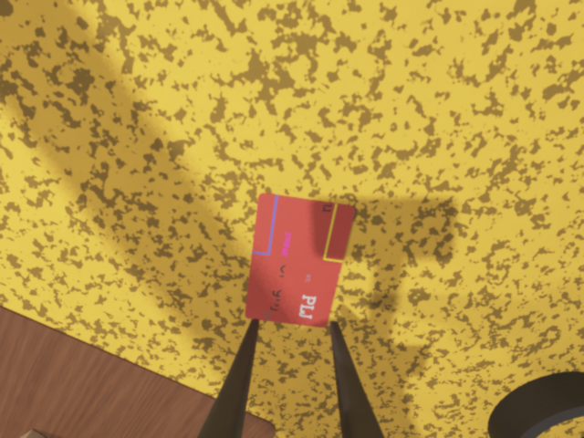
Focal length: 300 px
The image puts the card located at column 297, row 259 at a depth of 7 inches.
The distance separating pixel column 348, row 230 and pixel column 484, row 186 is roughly 3 inches.
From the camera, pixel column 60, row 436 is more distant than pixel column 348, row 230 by 3 inches.
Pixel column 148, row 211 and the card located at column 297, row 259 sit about 3 inches from each other.
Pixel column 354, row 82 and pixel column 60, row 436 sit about 13 inches from each other.
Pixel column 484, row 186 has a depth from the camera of 6 inches.
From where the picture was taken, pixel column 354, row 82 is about 6 inches away.
